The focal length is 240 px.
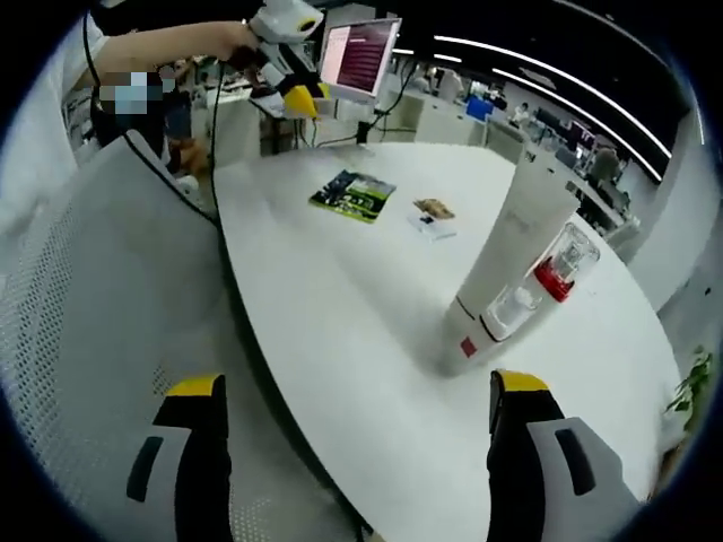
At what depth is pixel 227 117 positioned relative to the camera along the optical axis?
1.28 metres

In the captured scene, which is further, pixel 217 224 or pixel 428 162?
pixel 428 162

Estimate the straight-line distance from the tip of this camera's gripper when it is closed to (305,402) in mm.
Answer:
99

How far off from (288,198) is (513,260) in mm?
352

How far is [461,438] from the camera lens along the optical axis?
17.0cm

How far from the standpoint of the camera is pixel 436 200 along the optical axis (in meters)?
0.45

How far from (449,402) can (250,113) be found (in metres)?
1.92

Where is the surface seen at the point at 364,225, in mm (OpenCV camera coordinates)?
(10, -72, 360)

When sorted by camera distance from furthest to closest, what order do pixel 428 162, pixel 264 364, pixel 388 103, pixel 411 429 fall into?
1. pixel 388 103
2. pixel 428 162
3. pixel 264 364
4. pixel 411 429

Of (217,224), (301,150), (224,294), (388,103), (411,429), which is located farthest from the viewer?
(388,103)

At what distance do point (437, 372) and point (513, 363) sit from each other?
0.354 ft

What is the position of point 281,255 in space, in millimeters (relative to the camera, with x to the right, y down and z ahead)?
(-97, -21, 296)

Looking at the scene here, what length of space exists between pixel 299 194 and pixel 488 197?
1.503 ft

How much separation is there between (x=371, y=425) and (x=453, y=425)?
80 millimetres

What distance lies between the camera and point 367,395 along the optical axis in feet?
0.64

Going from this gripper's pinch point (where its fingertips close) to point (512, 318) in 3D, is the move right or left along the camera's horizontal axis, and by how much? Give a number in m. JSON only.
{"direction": "right", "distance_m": 0.100}

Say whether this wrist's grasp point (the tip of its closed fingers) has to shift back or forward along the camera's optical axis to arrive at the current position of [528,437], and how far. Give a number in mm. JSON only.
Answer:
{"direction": "back", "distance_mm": 80}

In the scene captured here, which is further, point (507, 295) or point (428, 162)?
point (428, 162)

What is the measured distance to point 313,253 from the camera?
30.6 centimetres

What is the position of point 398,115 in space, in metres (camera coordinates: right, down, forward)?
(0.645, -2.489, 3.173)

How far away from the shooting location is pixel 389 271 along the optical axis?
302 millimetres

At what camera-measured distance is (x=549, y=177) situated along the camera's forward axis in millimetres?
126

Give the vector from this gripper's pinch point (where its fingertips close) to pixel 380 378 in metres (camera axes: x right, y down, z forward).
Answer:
(0.010, 0.045, 0.081)

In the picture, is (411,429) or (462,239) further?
(462,239)

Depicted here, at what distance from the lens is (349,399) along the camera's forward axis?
0.19 metres

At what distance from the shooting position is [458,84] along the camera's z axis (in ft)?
10.61

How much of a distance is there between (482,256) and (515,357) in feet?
0.48
